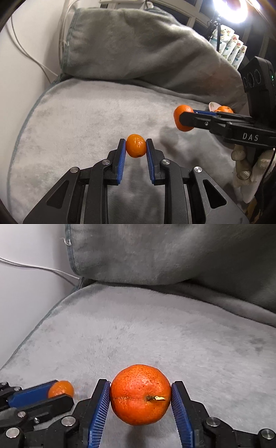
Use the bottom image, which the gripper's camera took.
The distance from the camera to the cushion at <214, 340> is 19.4 centimetres.
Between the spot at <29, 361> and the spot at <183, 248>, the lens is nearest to the spot at <183, 248>.
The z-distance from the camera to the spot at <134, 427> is 16.3 centimetres.
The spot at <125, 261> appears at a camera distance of 26.9 centimetres.
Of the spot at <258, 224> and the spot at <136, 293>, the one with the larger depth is the spot at <136, 293>.
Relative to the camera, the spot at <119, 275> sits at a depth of 29.6 centimetres.
